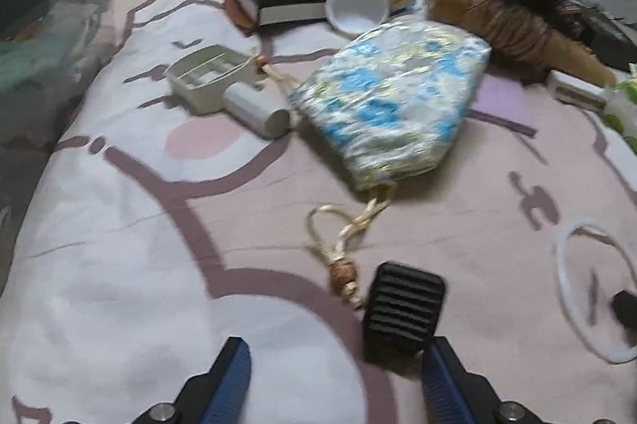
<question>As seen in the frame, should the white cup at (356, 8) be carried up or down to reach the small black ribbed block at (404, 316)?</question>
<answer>down</answer>
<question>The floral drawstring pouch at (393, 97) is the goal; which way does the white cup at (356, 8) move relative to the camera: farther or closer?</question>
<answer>closer</answer>
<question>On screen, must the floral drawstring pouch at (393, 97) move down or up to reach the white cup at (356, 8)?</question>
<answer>up</answer>
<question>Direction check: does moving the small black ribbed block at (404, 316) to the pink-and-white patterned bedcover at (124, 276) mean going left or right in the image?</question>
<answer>left</answer>
